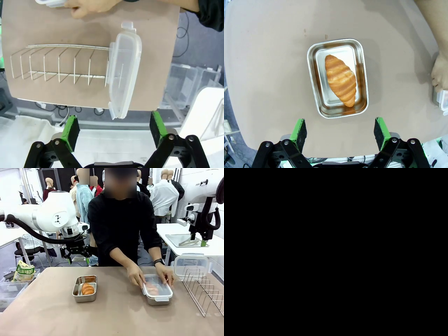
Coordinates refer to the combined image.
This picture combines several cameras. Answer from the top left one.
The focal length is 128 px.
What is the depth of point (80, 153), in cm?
124.1
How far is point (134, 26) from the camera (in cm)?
32.2
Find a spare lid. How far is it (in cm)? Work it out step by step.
Pixel: (124, 70)
Edge pixels: (120, 118), (127, 21)
Size in the image = sqrt((127 - 120)**2 + (118 - 21)**2) = 97 px
Physical size ~ 19.9 cm
Distance = focal length * physical size / size in the image = 128 * 19.9 / 97 = 26.3 cm
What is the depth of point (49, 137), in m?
1.305
